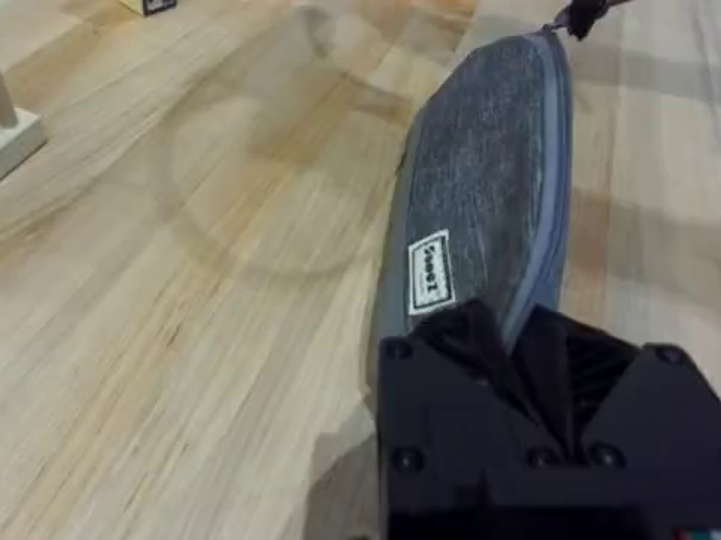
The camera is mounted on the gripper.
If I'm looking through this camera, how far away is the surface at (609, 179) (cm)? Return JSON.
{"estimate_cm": 37.4}

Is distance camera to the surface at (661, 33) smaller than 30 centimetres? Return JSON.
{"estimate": false}

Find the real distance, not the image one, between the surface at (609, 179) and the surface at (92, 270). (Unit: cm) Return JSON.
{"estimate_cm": 32.3}

